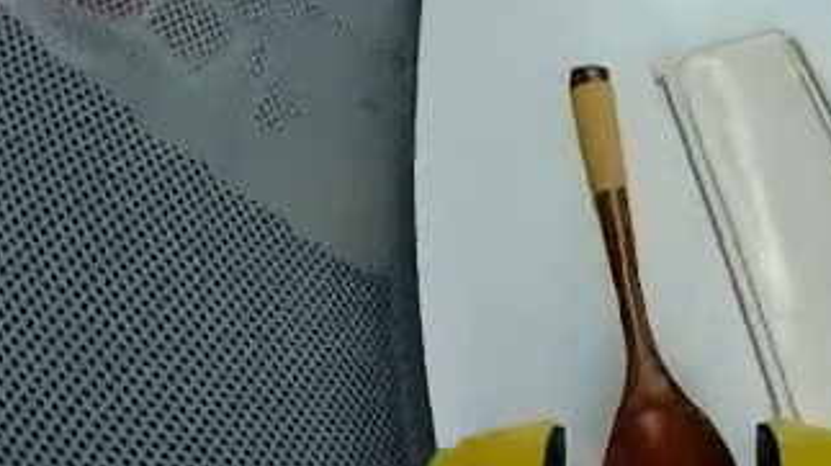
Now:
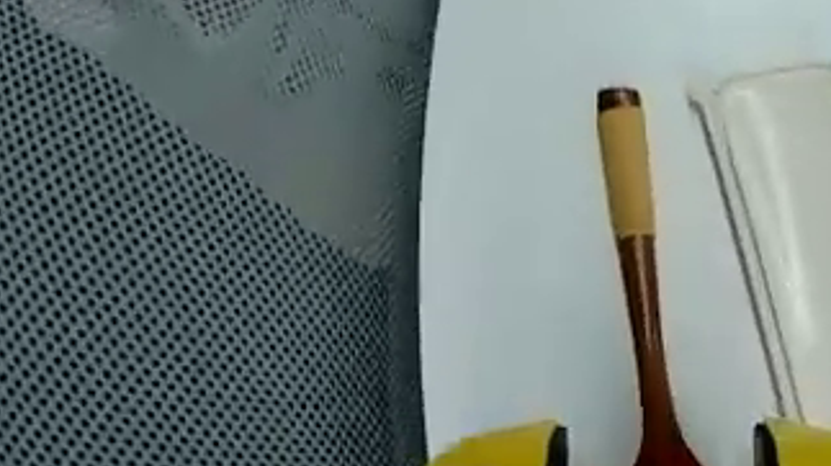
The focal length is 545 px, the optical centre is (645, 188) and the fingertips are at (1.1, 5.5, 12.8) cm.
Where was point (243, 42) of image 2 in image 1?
[227, 57]
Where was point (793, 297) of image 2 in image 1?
[761, 247]
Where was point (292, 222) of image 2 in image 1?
[285, 231]
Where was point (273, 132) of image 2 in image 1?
[264, 145]
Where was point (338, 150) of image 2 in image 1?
[328, 156]
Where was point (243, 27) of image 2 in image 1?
[225, 43]
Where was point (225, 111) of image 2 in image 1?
[216, 124]
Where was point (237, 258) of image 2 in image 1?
[235, 265]
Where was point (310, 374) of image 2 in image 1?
[310, 372]
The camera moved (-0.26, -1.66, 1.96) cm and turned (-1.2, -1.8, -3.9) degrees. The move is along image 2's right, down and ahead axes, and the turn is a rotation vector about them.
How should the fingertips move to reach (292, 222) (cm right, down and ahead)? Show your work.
Match in image 1: (285, 231)
Lens distortion: too large to triangulate
Depth ~ 15.7 cm
Right of the camera ~ -12.0 cm
Down from the camera ~ 1.2 cm
Offset = (right, down, depth) - fingertips = (-12.0, 1.2, 15.7) - (1.1, 5.5, 12.8) = (-13.1, -4.3, 2.9) cm
Between the fingers? no
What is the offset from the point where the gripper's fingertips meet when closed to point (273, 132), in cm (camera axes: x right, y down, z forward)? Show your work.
Match in image 1: (264, 145)
Lens distortion: too large to triangulate
Depth ~ 15.6 cm
Right of the camera ~ -12.9 cm
Down from the camera ~ -1.9 cm
Offset = (right, down, depth) - fingertips = (-12.9, -1.9, 15.6) - (1.1, 5.5, 12.8) = (-14.0, -7.4, 2.8) cm
Between the fingers? no
